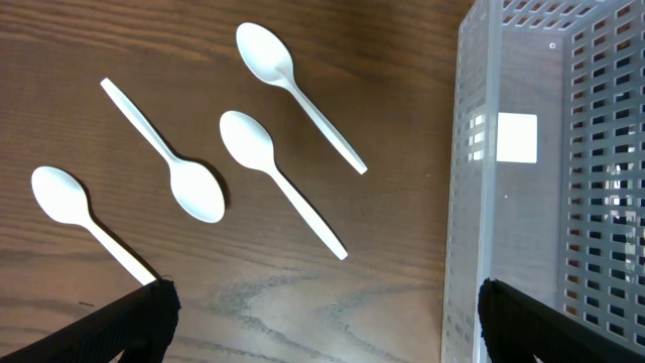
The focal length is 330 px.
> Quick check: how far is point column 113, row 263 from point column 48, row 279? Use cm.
Roughly 5.8 centimetres
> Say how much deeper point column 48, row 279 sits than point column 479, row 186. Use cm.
Roughly 6.2 centimetres
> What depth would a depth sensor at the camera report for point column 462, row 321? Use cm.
Roughly 24.6 centimetres
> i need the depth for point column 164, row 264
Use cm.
Roughly 28.9 centimetres
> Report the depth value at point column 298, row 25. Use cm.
Roughly 30.2 centimetres
